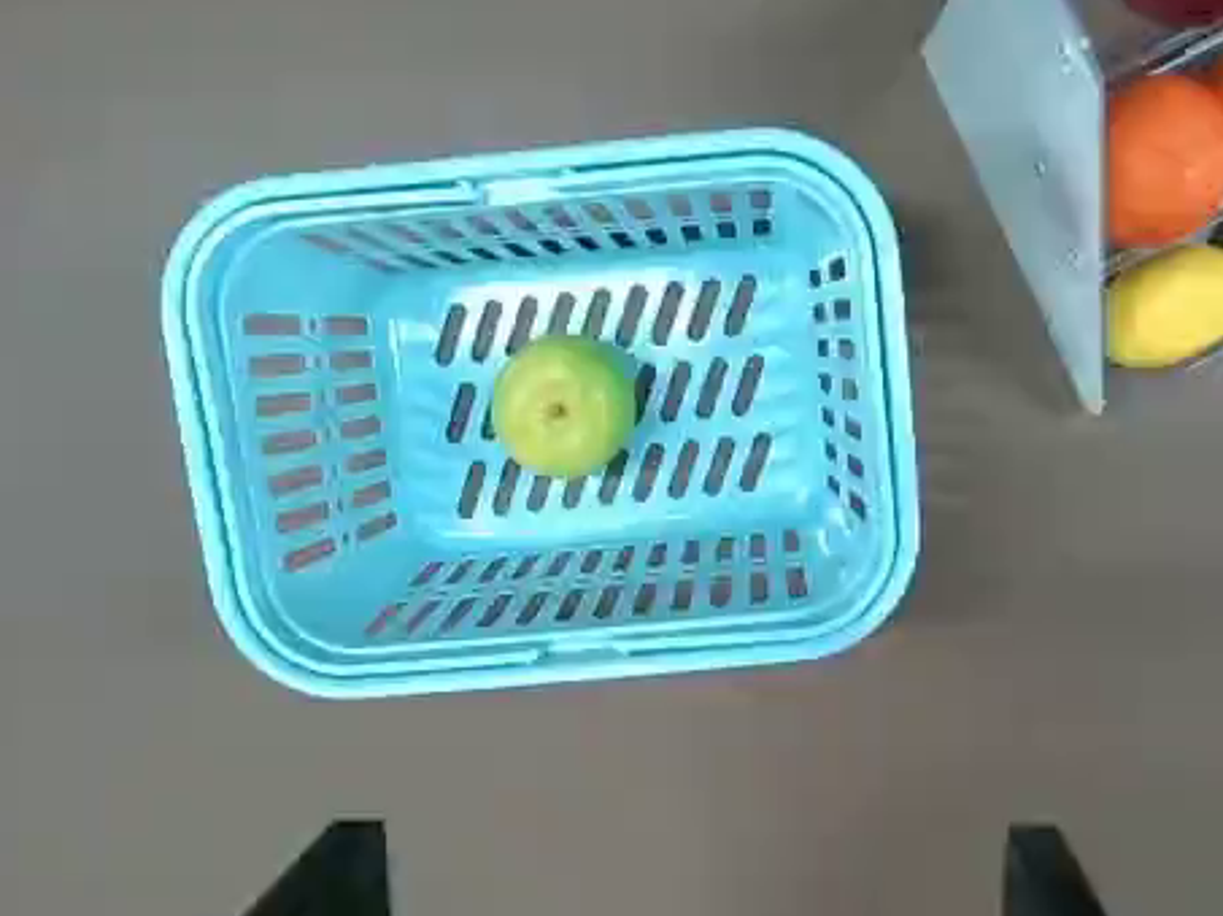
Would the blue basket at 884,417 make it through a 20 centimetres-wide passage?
No.
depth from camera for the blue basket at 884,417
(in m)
Maybe 0.459 metres.
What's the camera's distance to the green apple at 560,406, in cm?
Approximately 57.1 centimetres.
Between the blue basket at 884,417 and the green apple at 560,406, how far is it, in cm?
The distance is about 19.8 centimetres.
